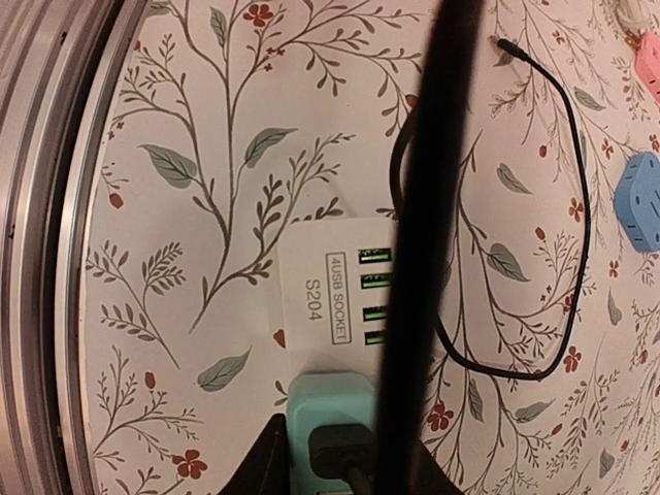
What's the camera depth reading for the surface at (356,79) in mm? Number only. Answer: 164
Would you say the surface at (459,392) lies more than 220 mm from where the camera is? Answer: no
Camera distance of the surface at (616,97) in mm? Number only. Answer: 192
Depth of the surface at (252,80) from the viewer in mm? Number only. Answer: 157
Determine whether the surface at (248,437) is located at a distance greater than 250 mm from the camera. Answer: no
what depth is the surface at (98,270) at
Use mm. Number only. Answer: 144
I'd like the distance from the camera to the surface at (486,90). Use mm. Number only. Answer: 174
